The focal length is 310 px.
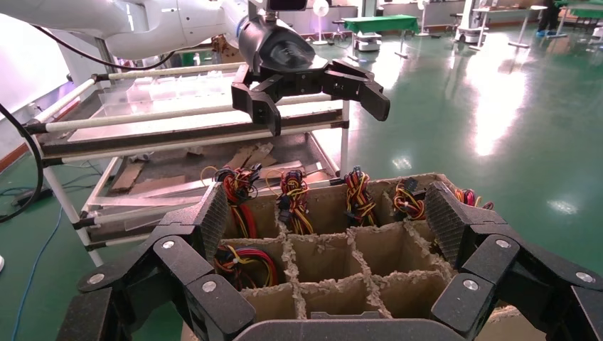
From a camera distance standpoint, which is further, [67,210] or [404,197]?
[67,210]

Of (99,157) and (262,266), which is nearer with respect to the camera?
(262,266)

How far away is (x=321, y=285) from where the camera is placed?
0.37 m

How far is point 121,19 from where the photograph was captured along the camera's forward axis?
20.58 inches

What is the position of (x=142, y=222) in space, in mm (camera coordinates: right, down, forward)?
(-688, 208, 1318)

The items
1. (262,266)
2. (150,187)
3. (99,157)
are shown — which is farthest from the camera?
(150,187)

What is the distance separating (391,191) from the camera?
521mm

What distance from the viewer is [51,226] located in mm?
1843

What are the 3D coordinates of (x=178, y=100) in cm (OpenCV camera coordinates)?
(-50.4, -29.5, 124.2)

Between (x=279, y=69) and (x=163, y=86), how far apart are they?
3.945ft

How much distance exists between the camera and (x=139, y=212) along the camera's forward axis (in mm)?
1241

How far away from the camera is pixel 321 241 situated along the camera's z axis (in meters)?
0.45

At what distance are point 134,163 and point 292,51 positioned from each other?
1.57 metres

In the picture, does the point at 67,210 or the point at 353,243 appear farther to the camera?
the point at 67,210

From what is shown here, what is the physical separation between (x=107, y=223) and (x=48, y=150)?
38.9 centimetres

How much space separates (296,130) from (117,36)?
69.3cm

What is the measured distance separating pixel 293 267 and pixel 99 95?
1410 millimetres

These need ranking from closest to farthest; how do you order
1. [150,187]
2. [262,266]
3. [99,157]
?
[262,266] < [99,157] < [150,187]

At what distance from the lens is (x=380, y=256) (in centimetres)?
46.5

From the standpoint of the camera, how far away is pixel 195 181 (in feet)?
4.87

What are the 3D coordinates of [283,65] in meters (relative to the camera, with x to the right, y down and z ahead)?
(-0.022, -0.118, 0.336)

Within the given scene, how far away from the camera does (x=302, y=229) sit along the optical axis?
478mm

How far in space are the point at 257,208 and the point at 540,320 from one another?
42.8cm
